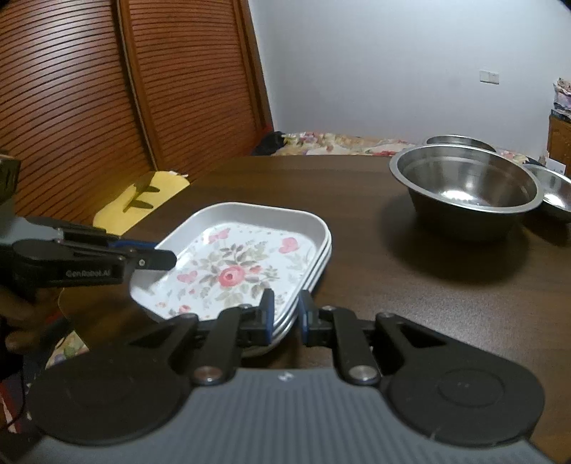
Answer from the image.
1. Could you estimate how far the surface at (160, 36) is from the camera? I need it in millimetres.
696 millimetres
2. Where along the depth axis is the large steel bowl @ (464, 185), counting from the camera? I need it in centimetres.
26.3 centimetres
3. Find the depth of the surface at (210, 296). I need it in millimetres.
167 millimetres
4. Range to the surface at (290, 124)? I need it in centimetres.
225.2 centimetres
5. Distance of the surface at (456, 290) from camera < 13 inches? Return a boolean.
true
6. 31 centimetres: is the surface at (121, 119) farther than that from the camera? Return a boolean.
true
